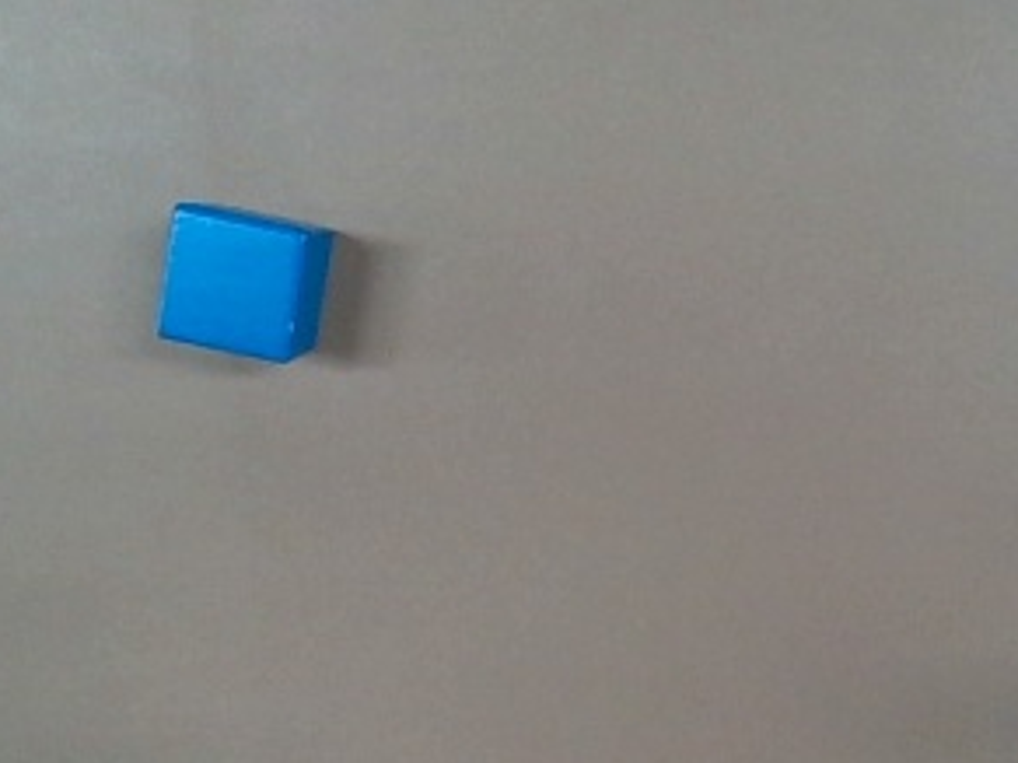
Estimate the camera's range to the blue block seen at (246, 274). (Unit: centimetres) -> 49.2 centimetres
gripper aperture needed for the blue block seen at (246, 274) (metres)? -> 0.058 metres
